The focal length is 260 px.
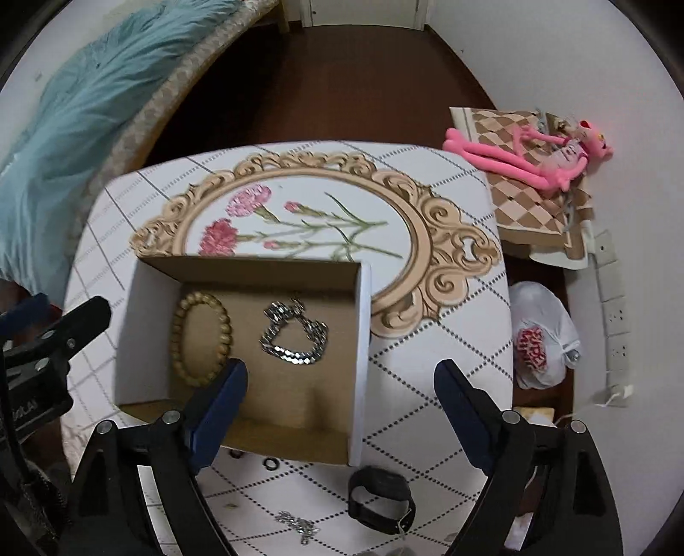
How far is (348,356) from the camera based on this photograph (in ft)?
0.671

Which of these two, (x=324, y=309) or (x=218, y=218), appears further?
(x=218, y=218)

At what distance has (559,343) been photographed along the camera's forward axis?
1.477 ft

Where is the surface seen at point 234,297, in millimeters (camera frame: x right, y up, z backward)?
(-93, -6, -219)

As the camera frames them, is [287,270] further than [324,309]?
No

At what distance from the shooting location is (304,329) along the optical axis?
0.211m

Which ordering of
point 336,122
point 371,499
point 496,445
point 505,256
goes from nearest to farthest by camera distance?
point 496,445, point 371,499, point 505,256, point 336,122

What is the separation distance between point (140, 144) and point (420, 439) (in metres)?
0.666

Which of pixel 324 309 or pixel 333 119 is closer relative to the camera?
pixel 324 309

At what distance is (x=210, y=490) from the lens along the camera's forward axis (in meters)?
0.173

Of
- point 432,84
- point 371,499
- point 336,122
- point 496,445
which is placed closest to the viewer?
point 496,445

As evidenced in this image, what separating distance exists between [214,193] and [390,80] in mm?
1202

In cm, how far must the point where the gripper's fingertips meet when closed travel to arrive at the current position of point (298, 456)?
6.2

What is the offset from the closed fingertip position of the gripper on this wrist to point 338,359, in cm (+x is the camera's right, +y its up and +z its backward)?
(-0.3, -1.7, -7.5)

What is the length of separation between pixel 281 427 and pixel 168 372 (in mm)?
120

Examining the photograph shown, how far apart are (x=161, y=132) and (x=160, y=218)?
1.459 ft

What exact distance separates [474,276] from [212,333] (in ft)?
0.794

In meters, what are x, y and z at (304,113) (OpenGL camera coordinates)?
(-0.145, 0.718, -0.887)

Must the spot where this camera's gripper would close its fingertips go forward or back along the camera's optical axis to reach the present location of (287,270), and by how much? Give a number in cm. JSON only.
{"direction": "forward", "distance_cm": 4.6}

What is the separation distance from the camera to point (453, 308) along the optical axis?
21.5 cm

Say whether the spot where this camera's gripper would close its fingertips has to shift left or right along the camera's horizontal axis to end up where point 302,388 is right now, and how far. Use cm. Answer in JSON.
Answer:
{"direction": "left", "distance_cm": 3.2}

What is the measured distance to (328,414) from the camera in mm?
193

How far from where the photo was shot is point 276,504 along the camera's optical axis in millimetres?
171

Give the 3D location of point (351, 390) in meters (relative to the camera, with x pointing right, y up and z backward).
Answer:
(0.008, -0.078, -0.198)

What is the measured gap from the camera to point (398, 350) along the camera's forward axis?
0.207m

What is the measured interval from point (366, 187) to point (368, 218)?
3.7 cm

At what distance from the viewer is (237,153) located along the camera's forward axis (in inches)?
10.58
